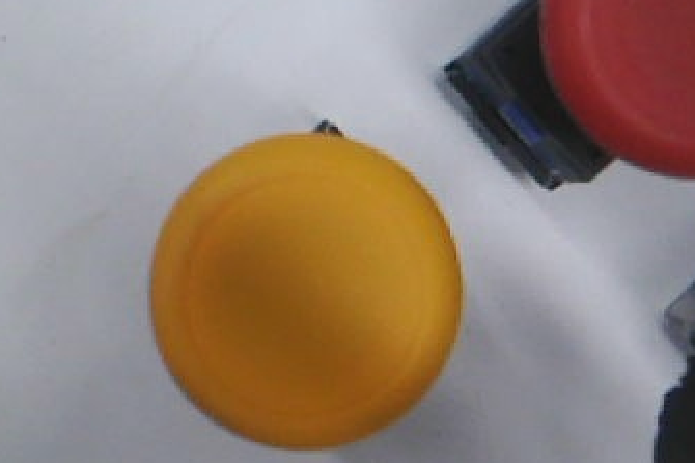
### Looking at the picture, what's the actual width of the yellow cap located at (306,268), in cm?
~3.7 cm

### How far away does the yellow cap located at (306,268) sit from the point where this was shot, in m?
~0.121 m

